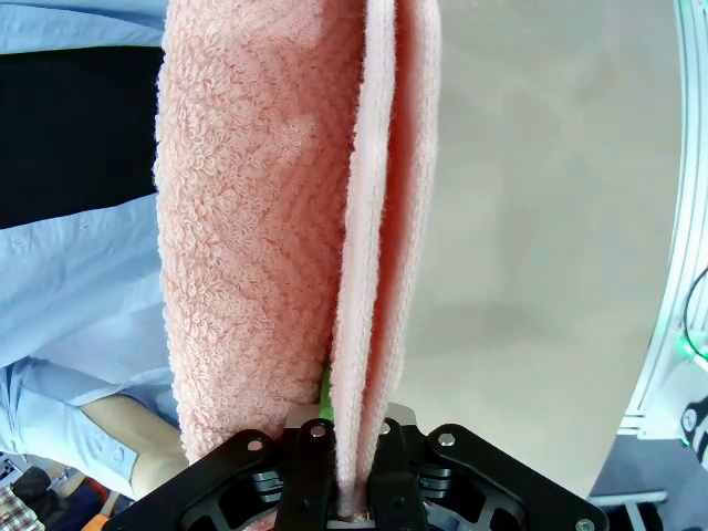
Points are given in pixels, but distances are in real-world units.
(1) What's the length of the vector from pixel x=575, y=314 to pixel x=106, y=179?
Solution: 56.9 centimetres
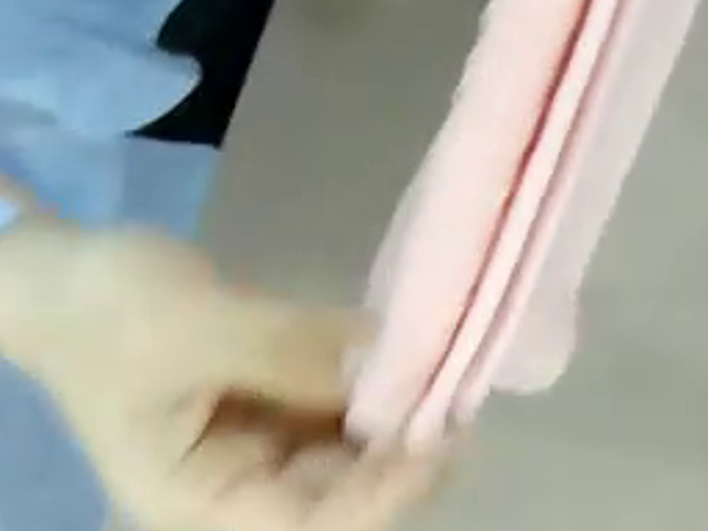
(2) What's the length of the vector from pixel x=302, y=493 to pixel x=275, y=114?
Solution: 39.7 centimetres
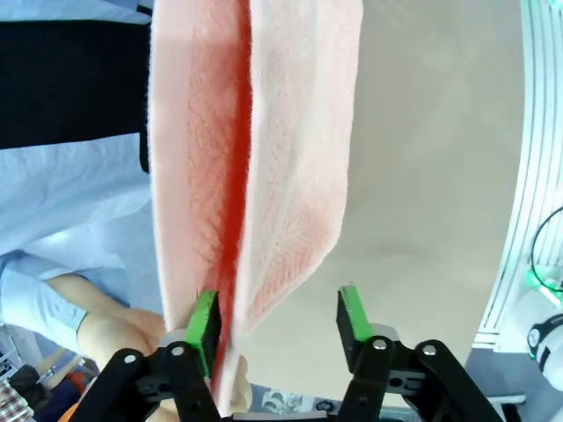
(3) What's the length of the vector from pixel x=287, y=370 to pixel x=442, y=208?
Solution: 43.5 centimetres
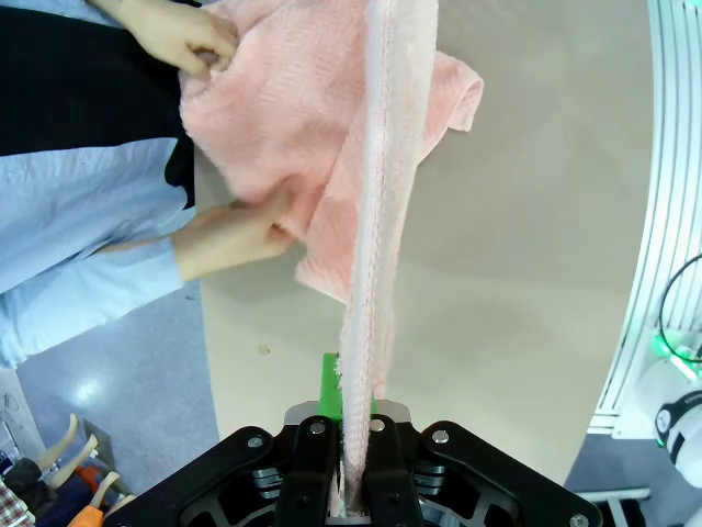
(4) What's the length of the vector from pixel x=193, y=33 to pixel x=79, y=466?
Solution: 302.5 centimetres
